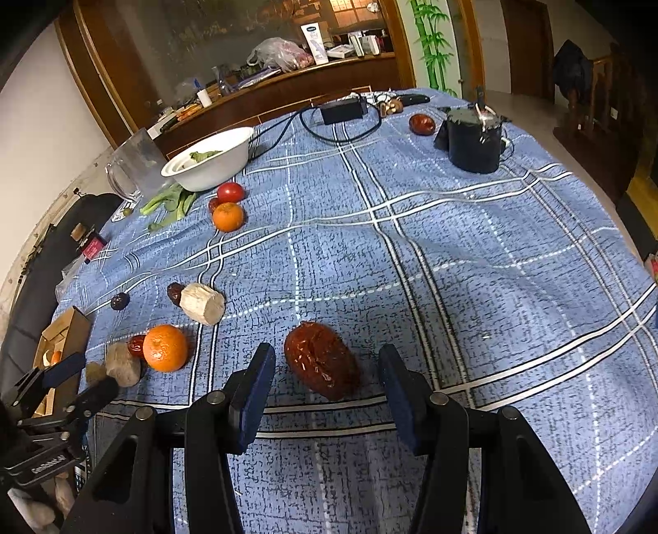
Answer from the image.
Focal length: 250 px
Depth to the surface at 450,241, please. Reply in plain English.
The distance between the lens and the surface at 450,241 is 16.1 centimetres.
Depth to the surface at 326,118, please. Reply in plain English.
The distance between the lens and the surface at 326,118 is 35.5 centimetres.
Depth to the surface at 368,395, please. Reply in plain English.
The distance between the lens and the surface at 368,395 is 11.9 centimetres.
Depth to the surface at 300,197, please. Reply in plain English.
The distance between the lens and the surface at 300,197 is 23.8 centimetres.
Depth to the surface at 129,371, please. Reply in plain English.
The distance between the lens and the surface at 129,371 is 15.2 centimetres.
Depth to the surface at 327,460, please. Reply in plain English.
The distance between the lens and the surface at 327,460 is 10.3 centimetres.
